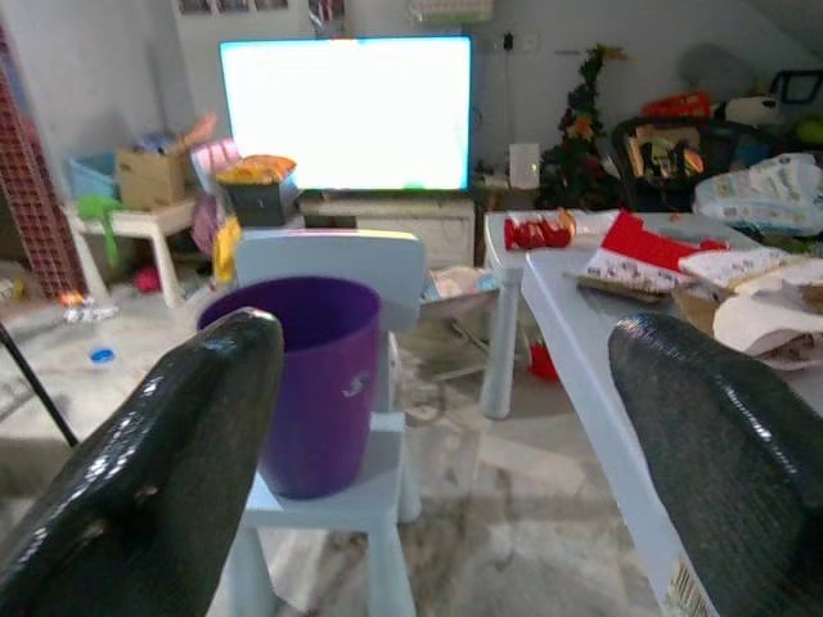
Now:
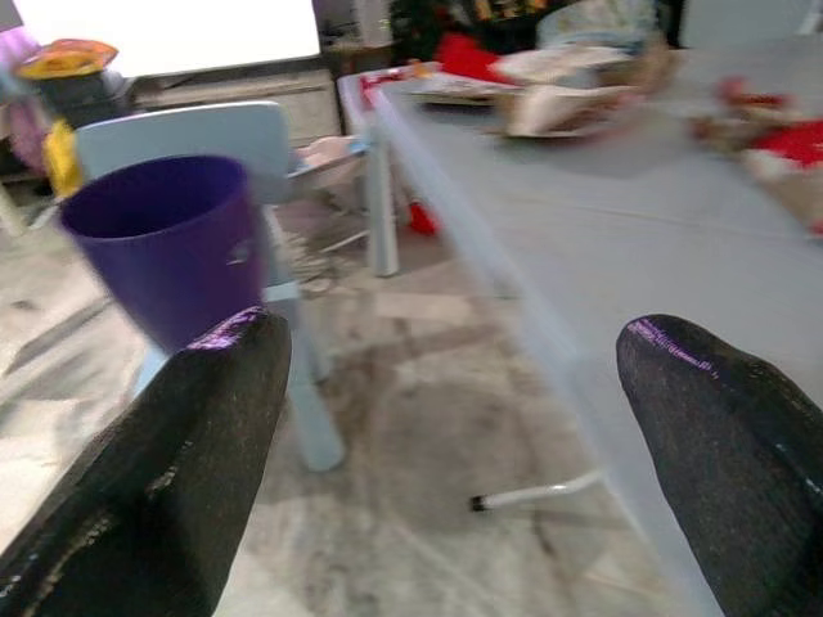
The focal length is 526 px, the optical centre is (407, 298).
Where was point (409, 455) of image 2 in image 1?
out of view
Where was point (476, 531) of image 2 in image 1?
out of view
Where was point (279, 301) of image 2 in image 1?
[384, 431]
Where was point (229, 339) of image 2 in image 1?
on the gripper
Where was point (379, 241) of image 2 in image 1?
[495, 380]
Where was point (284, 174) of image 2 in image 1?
[415, 301]
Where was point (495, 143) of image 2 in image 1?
hidden
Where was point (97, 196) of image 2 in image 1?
[239, 303]
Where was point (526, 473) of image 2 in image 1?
out of view
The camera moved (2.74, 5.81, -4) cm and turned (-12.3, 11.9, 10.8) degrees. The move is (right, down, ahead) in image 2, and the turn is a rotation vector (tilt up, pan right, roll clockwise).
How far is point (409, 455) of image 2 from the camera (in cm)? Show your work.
Same point in image 1: out of view, so can't triangulate
Estimated depth: about 106.4 cm
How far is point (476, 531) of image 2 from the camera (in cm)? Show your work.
Same point in image 1: out of view, so can't triangulate
Estimated depth: about 93.2 cm
